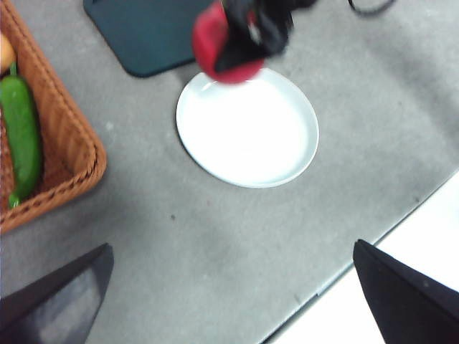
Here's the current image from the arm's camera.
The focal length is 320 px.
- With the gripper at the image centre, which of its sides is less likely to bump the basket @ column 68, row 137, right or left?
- Right
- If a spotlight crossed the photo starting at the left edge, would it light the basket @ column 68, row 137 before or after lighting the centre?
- Before
